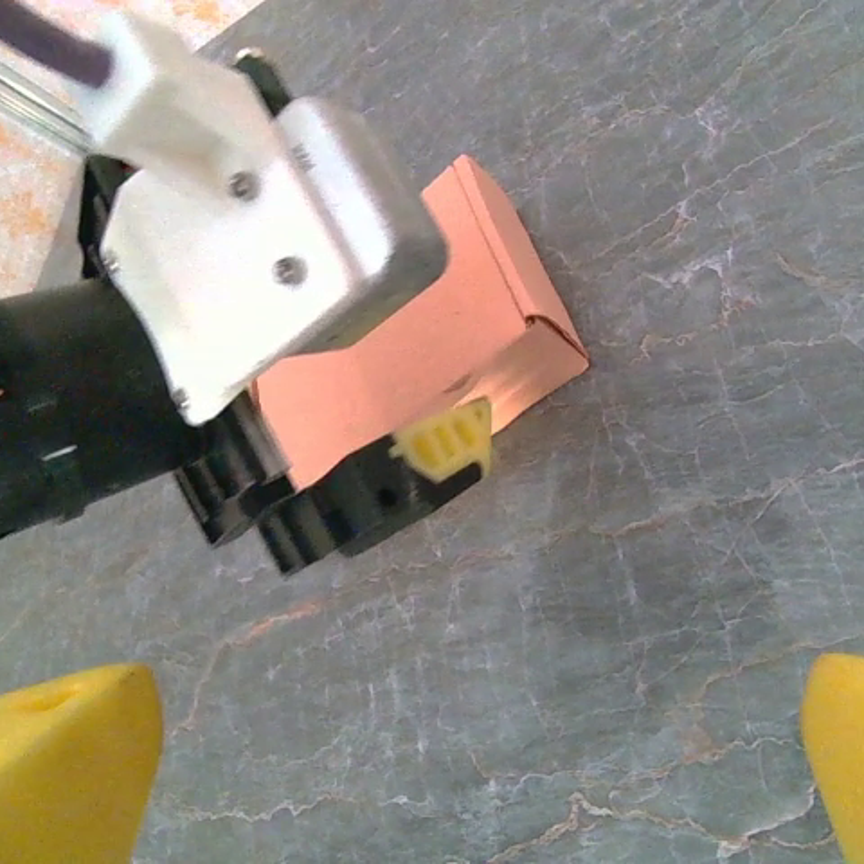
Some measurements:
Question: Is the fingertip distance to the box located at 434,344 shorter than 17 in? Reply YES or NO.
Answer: YES.

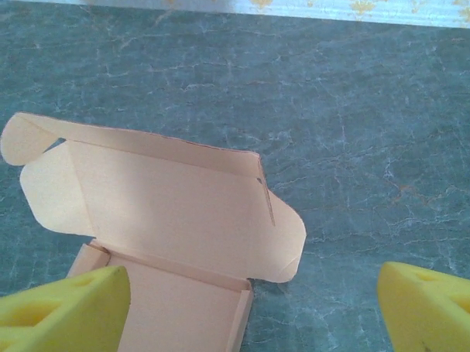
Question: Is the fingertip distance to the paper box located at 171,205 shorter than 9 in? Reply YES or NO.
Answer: YES.

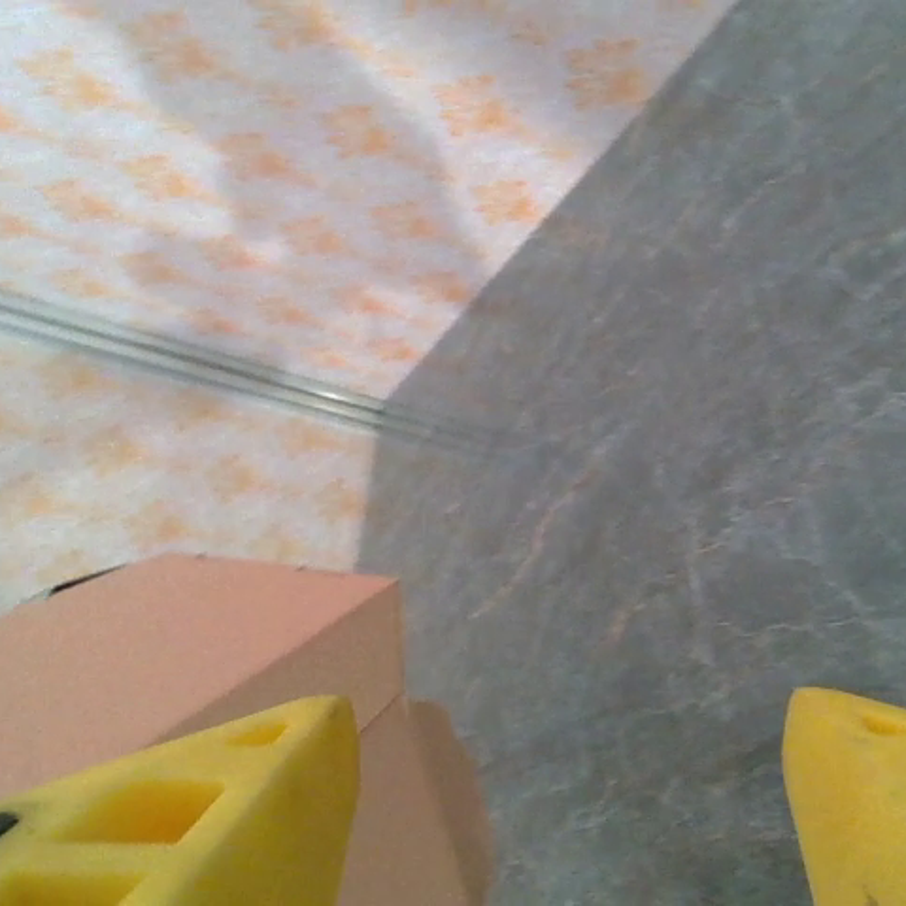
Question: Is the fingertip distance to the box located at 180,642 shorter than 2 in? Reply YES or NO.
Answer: NO.

